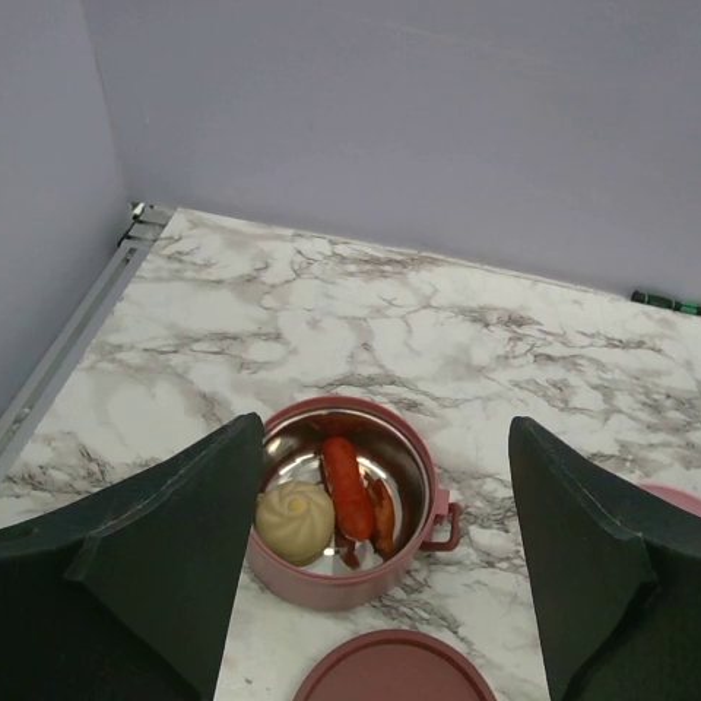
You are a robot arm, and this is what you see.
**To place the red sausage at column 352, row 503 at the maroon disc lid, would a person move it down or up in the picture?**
down

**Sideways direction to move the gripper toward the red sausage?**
left

